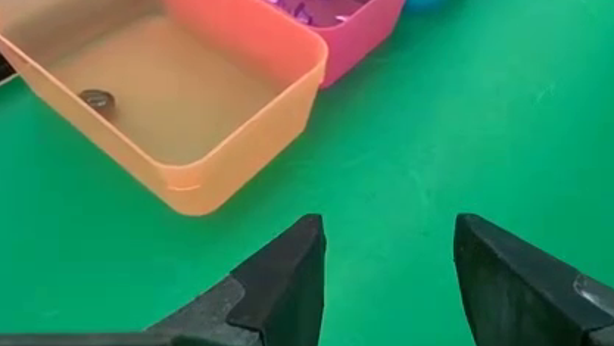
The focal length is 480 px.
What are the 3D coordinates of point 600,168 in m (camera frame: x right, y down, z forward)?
(0.223, -0.003, 0.345)

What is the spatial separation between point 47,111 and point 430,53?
30.0 cm

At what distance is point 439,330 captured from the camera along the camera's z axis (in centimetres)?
27.4

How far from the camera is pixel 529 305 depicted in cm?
7.0

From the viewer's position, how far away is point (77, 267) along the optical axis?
287 mm

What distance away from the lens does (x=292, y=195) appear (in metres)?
0.319

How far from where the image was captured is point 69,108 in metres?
0.304

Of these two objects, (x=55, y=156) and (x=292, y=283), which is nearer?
(x=292, y=283)

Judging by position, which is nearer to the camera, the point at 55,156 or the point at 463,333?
the point at 463,333

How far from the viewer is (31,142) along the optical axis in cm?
33.2

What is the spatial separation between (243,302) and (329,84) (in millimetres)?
318

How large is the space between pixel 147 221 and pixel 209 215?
0.037 meters

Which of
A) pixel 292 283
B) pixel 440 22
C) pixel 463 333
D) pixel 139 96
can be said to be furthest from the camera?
pixel 440 22

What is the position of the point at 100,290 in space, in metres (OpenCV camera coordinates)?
(-0.115, 0.066, 0.280)

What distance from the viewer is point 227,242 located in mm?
299

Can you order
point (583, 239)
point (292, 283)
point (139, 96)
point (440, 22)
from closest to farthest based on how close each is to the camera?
point (292, 283) → point (583, 239) → point (139, 96) → point (440, 22)

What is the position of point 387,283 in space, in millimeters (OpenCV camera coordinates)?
(49, 67, 288)

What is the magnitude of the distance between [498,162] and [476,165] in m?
0.018

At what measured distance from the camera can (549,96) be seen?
38.4 centimetres

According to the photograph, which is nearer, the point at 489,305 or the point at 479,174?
the point at 489,305

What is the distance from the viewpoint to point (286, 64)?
335 mm

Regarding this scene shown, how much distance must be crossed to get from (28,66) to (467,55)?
0.328 m

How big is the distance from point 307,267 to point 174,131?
0.276 metres
